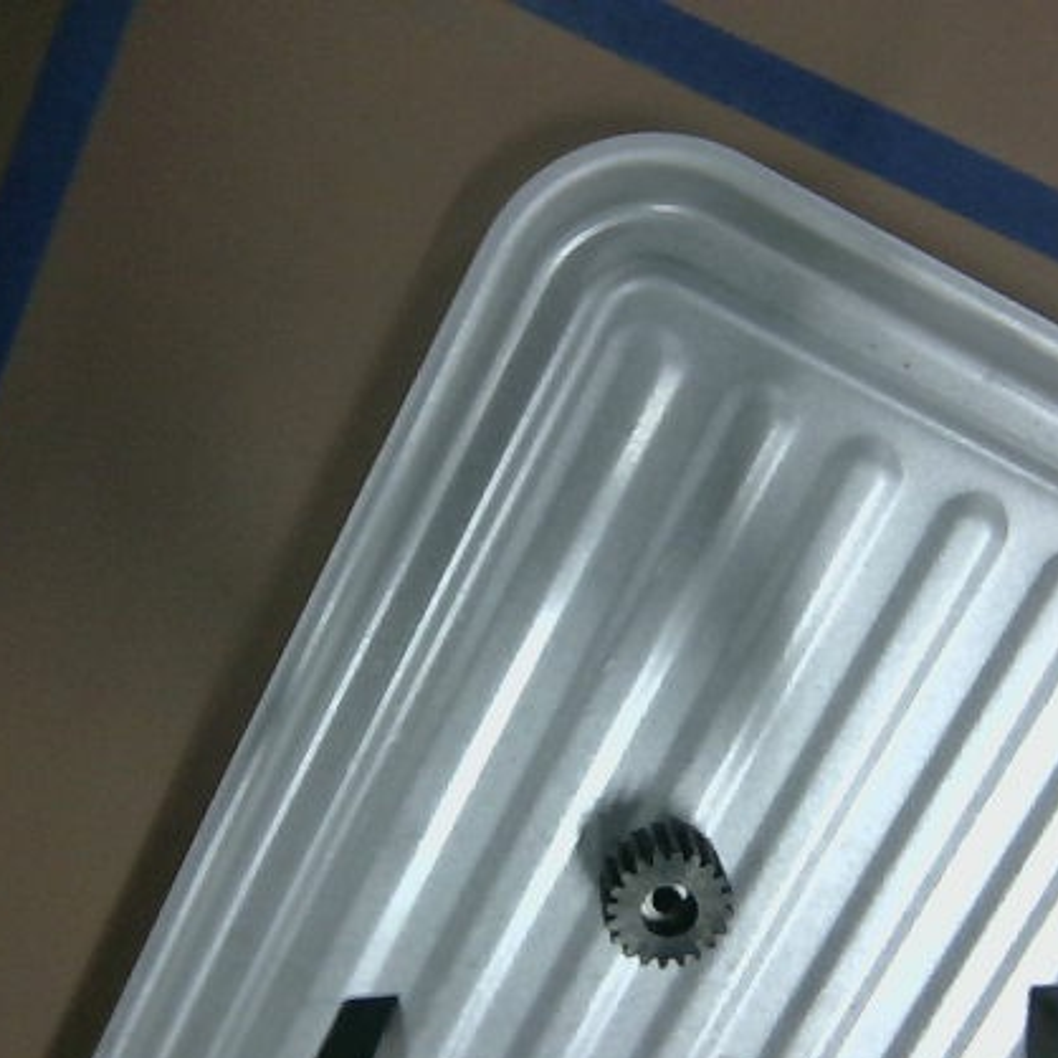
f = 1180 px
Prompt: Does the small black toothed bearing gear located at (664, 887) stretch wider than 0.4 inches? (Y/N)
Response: Y

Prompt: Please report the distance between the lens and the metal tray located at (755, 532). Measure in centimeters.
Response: Approx. 19.1 centimeters

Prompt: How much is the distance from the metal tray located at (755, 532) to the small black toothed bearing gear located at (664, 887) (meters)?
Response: Approx. 0.060 meters

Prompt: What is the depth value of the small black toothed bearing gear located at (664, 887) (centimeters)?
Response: Approx. 19.3 centimeters

